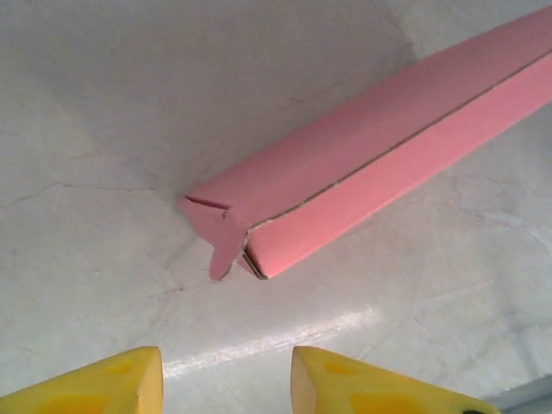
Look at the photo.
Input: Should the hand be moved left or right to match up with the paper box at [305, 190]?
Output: Right, that's it.
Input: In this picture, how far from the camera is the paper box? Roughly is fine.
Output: Looks like 14 cm.
